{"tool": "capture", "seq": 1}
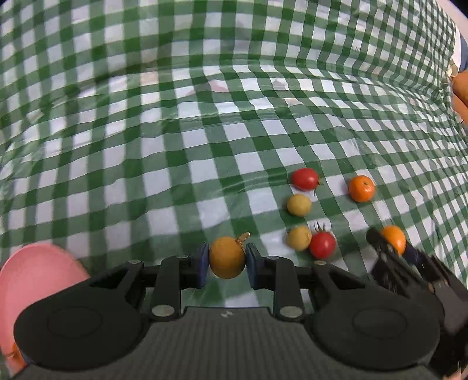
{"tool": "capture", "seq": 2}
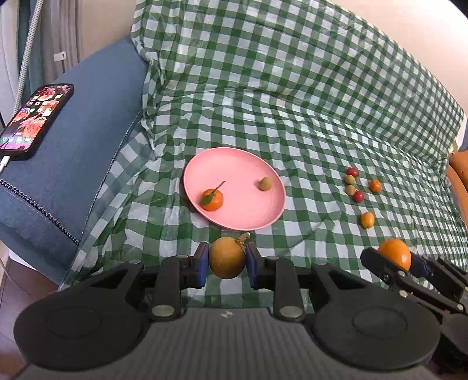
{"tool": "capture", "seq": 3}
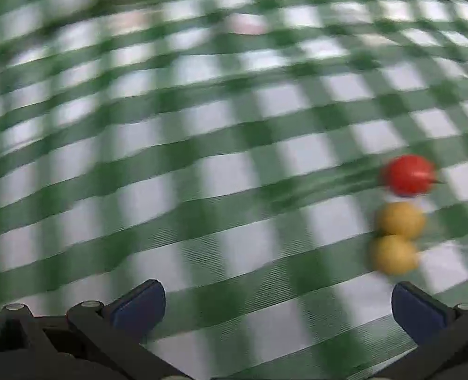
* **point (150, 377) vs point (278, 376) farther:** Point (278, 376).
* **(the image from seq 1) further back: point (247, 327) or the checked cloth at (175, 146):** The checked cloth at (175, 146).
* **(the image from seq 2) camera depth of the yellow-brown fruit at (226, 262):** 13.0 cm.
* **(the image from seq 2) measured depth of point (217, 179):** 43.0 cm.
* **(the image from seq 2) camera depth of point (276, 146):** 54.7 cm.
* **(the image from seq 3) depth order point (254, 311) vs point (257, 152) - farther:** Point (257, 152).
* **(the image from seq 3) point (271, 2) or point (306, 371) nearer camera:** Point (306, 371).
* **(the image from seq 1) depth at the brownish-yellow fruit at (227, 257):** 13.0 cm.
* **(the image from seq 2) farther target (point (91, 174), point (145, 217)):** Point (145, 217).
